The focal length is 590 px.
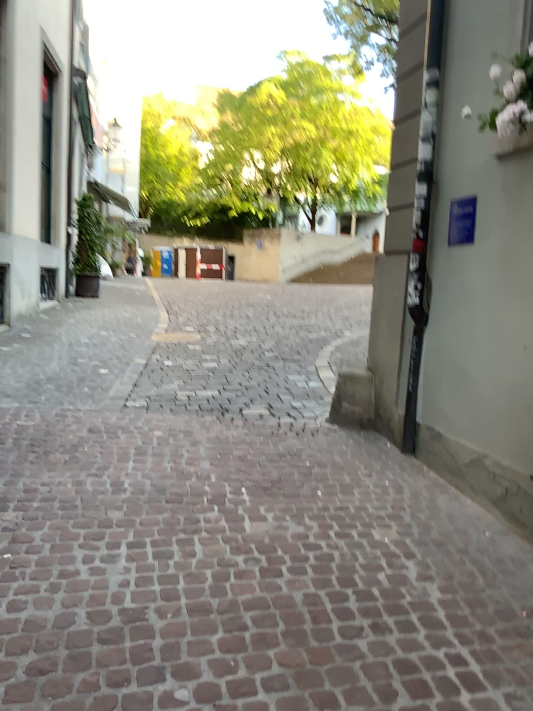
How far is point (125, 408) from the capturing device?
4809mm

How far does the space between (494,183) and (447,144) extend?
65 centimetres

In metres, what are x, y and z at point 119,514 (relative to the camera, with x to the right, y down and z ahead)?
(-0.75, 0.85, 3.01)

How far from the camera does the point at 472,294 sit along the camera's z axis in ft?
11.4

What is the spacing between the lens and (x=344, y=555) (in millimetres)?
2711

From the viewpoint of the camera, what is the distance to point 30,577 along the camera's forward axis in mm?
2428

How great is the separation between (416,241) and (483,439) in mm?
1462

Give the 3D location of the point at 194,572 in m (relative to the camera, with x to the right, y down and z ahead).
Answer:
(-0.30, 0.95, 2.50)

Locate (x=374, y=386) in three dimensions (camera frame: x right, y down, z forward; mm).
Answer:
(844, 296, 4547)

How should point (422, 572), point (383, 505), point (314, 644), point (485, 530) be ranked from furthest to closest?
1. point (383, 505)
2. point (485, 530)
3. point (422, 572)
4. point (314, 644)

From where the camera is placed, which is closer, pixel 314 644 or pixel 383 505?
pixel 314 644

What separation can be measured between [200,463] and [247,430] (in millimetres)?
775

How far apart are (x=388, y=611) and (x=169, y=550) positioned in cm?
100

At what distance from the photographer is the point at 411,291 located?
407 centimetres

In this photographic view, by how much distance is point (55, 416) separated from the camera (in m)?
4.57

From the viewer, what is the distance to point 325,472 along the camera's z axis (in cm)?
371

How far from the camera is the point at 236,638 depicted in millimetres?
2098

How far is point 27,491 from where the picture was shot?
3.24 meters

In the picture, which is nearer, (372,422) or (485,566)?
(485,566)

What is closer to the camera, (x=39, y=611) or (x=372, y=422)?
(x=39, y=611)

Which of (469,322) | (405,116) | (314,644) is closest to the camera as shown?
(314,644)

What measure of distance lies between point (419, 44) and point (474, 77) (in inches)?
32.4

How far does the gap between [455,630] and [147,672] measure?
1.14 m
